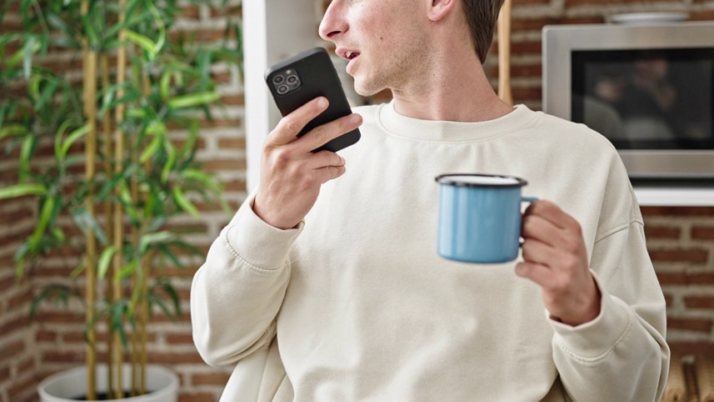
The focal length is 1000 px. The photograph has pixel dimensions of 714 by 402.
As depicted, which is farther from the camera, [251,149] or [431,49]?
[251,149]

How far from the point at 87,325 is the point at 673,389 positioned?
1525 millimetres

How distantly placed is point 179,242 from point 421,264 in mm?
1301

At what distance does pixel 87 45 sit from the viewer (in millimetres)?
2521

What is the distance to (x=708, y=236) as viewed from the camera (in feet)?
8.21

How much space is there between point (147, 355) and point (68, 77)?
82cm

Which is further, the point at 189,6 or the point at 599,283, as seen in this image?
the point at 189,6

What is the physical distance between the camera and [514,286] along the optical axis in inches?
53.0

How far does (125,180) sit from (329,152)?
4.33ft

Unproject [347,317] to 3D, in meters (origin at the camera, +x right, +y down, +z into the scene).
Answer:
(-0.01, 0.16, 1.39)

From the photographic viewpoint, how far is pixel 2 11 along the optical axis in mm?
2428

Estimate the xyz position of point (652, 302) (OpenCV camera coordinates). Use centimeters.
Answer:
(39, 13, 131)

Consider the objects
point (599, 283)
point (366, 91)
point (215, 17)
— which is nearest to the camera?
point (599, 283)

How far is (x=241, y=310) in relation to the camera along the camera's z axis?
4.50ft

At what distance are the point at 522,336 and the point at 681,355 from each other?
137 cm

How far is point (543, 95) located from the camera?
229 centimetres

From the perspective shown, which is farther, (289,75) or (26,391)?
(26,391)

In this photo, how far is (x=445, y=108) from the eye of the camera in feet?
4.81

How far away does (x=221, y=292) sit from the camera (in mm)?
1365

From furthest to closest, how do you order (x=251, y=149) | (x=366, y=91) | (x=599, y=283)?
1. (x=251, y=149)
2. (x=366, y=91)
3. (x=599, y=283)

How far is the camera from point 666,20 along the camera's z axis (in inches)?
86.8

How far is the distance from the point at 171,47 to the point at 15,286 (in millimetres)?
830

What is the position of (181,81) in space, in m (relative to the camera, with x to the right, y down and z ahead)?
(-0.46, -0.31, 2.57)
